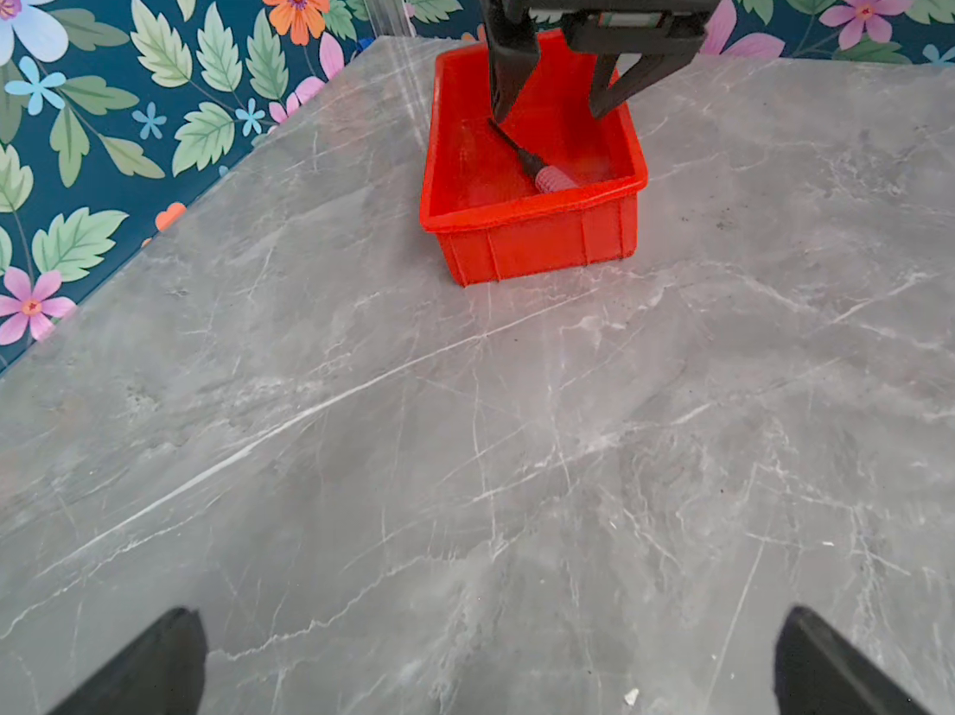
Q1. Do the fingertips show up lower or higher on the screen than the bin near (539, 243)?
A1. In the photo, the fingertips appear lower than the bin near (539, 243).

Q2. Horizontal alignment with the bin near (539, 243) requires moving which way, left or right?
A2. Right for the bin near (539, 243).

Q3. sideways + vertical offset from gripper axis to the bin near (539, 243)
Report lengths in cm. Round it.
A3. It's 2 centimetres to the right and 4 centimetres down in the gripper's frame.

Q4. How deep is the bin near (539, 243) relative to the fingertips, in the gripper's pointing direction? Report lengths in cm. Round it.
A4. Still 27 centimetres.

